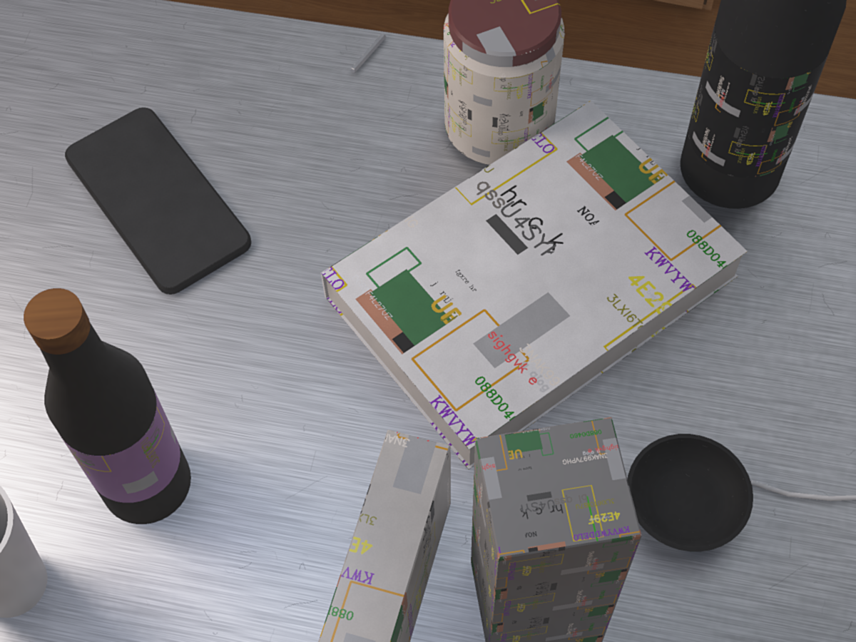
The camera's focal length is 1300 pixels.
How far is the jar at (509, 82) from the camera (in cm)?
92.4
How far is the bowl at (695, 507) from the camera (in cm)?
85.6
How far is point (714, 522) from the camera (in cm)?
84.5
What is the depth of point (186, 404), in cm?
89.8
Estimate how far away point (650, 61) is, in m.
1.957
